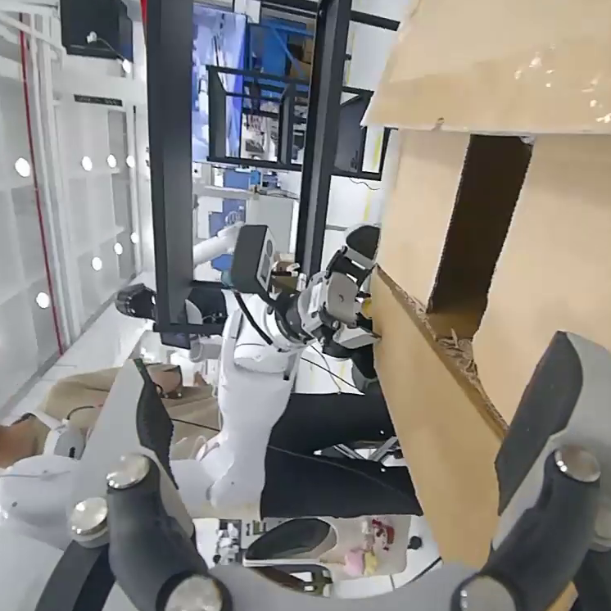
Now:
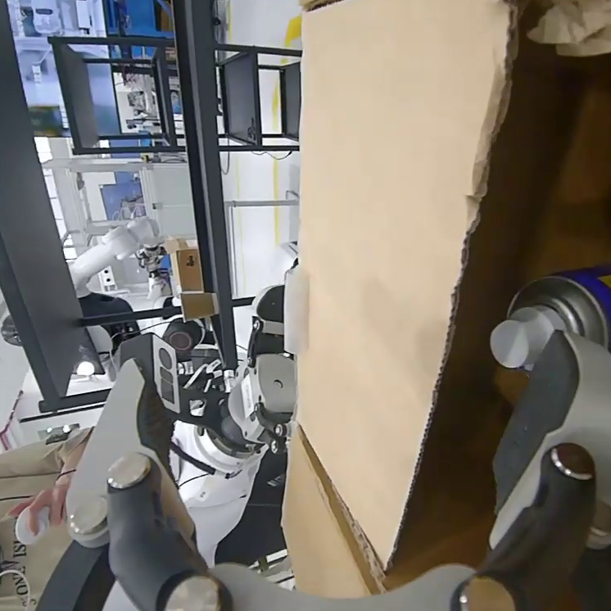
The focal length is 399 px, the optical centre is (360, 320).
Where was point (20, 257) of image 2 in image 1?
[171, 205]
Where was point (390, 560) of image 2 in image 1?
[435, 295]
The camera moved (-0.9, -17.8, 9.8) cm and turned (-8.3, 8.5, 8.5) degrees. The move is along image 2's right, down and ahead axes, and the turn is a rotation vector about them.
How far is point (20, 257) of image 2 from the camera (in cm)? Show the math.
In image 1: (171, 205)
Lens distortion: too large to triangulate
Depth by eye ≈ 60.3 cm
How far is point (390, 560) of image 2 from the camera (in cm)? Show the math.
In image 1: (435, 295)
Lens distortion: small
Corrected for the turn = (435, 295) rotated by (8.3, -8.5, -8.5) degrees = (367, 230)
Disparity in y = 230 − 560 = -330 px
Pixels from centre = 230 − 320 = -90 px
Depth = (focal length × move down − pixels from centre × move ahead) ÷ disparity = (399 × (-17.8) − (-90) × 9.8) ÷ (-330) = (-7102.2 − (-882)) ÷ (-330) = -6220.2 ÷ (-330) = 18.8 cm
